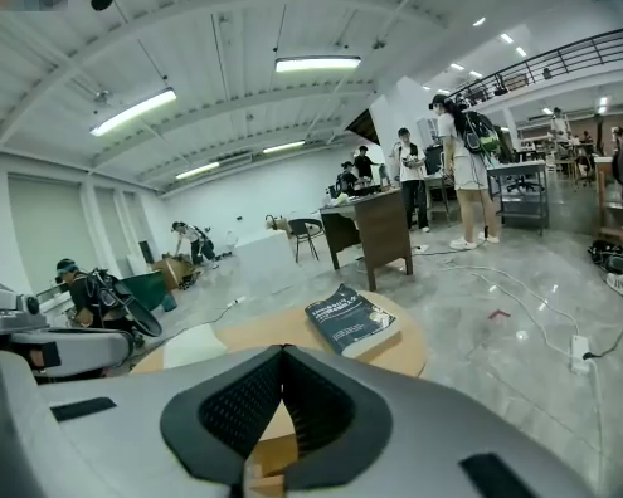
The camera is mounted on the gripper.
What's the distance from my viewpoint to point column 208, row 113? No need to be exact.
2.3 metres.

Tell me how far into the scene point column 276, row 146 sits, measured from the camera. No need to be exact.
4.4 metres.

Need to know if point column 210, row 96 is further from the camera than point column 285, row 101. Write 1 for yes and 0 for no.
0

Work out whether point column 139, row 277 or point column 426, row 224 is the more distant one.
Point column 426, row 224.

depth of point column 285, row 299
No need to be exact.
1.8 metres.

